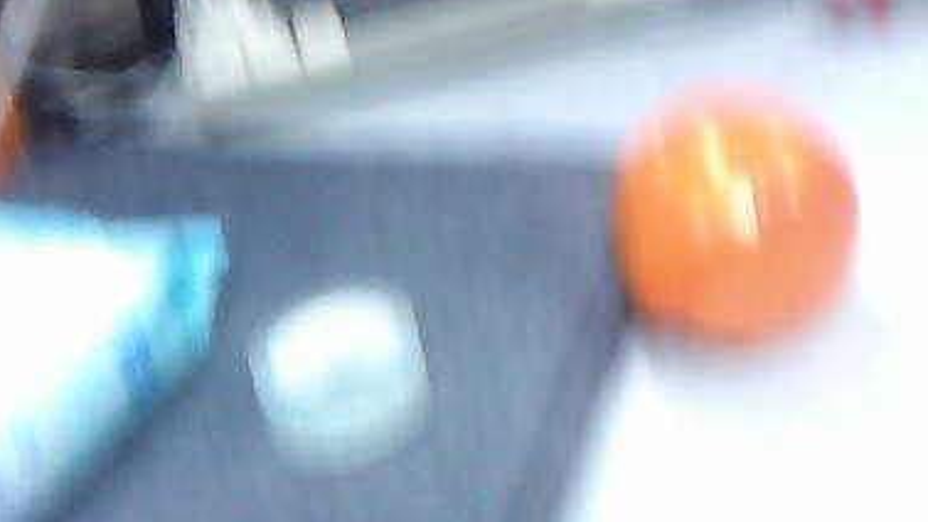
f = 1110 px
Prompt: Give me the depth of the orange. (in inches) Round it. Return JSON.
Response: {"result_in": 12}

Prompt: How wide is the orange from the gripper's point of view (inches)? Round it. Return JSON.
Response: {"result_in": 3}

